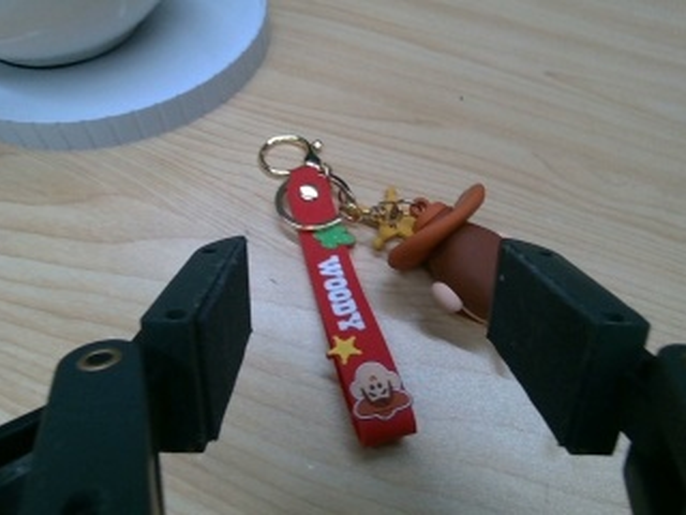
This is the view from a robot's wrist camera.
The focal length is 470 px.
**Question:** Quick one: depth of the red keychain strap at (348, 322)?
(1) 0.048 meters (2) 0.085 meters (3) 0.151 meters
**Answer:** 3

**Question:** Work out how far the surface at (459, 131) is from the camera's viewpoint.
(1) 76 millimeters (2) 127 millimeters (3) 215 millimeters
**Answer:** 3

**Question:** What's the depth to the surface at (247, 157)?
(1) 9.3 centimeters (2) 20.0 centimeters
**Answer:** 2

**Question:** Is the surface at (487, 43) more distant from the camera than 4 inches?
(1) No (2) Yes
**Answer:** 2

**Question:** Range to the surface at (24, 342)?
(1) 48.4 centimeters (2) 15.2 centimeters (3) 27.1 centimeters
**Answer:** 2

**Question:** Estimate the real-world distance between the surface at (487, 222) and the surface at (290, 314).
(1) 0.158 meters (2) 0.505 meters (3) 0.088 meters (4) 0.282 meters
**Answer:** 3

